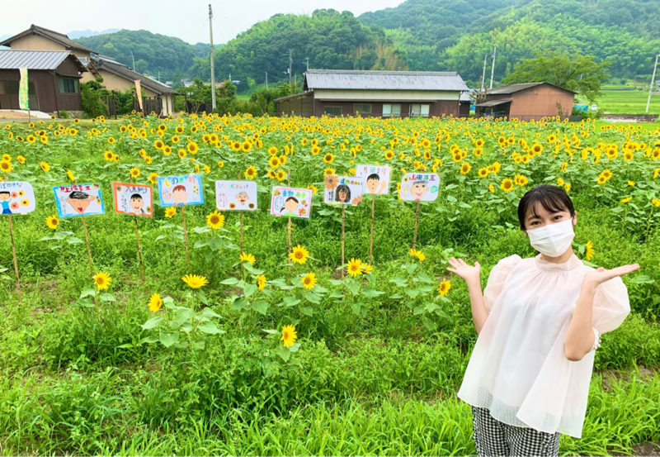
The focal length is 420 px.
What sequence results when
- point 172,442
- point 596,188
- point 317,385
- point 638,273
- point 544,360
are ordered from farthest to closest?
point 596,188 → point 638,273 → point 317,385 → point 172,442 → point 544,360

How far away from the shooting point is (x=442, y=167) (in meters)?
6.32

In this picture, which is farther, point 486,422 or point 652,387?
point 652,387

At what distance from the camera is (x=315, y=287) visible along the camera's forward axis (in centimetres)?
289

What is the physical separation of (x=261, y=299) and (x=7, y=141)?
30.4 feet

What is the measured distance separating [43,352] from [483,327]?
272 centimetres

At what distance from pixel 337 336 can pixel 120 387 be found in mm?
1379

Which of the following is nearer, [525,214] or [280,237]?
[525,214]

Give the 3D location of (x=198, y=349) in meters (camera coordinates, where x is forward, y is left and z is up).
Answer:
(2.46, 0.77, -0.71)

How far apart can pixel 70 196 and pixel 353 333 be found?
243 cm

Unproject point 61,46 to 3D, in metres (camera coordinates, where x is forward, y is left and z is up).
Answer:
(33.59, 21.50, 14.53)

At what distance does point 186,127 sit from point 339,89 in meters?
25.0

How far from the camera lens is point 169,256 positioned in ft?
13.3

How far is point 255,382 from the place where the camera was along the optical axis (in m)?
2.34

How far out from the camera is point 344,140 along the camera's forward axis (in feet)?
29.2

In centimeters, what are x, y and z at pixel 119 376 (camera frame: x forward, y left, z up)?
(254, 127, -89)

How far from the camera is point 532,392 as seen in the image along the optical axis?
1525 mm

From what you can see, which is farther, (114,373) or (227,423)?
(114,373)

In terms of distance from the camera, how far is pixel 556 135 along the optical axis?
372 inches

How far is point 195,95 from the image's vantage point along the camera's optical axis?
123 feet

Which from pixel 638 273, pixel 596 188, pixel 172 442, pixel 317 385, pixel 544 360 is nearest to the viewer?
pixel 544 360

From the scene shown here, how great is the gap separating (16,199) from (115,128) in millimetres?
13168

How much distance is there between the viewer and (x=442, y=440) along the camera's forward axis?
213cm
